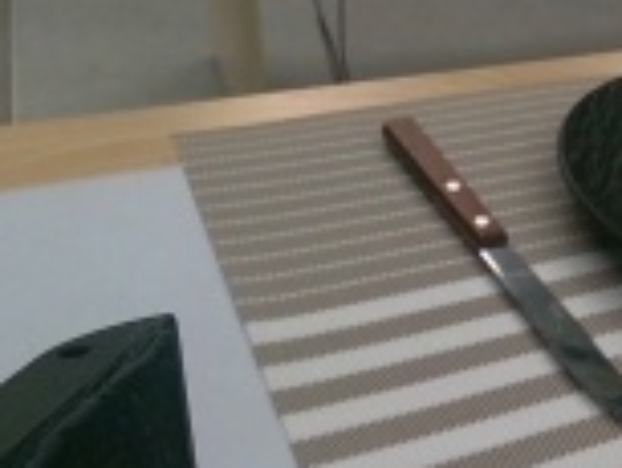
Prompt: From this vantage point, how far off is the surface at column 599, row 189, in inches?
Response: 13.1 inches.

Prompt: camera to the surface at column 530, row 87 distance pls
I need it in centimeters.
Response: 45.7 centimeters.

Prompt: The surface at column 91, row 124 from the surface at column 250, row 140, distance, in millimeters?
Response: 103 millimeters.

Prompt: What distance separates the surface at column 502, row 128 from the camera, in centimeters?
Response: 42.1 centimeters.

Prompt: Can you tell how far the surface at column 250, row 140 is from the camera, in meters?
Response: 0.418 meters.

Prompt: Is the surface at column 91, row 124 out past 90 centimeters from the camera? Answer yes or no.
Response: No.

